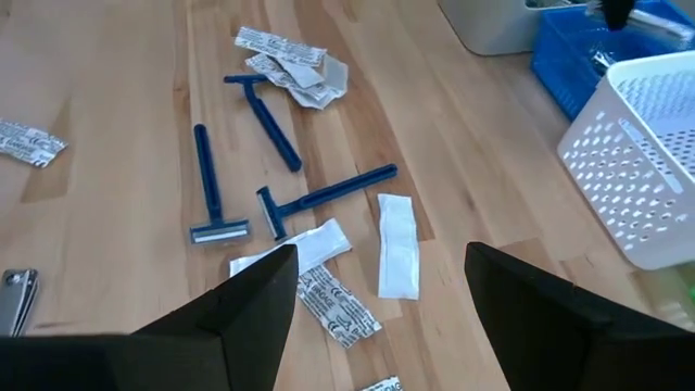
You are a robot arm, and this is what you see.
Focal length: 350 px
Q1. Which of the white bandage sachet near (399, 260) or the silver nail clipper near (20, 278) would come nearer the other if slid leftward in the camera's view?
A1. the white bandage sachet

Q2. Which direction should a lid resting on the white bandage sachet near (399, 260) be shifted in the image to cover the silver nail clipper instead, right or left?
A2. left

